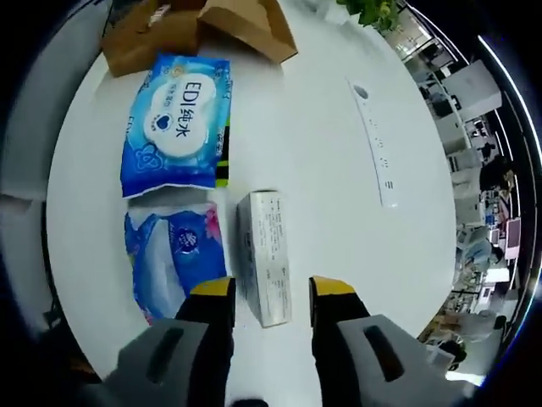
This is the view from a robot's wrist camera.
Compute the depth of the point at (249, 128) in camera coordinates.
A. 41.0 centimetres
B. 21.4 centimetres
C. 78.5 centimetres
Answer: B
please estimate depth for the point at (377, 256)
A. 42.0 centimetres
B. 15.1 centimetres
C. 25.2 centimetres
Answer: C
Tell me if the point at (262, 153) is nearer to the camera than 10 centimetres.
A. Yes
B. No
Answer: B
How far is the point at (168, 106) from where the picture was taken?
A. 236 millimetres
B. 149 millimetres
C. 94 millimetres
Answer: B
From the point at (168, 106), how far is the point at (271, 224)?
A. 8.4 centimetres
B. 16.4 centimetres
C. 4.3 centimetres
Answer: B
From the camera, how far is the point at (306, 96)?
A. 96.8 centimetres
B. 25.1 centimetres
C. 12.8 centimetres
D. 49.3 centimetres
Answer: B
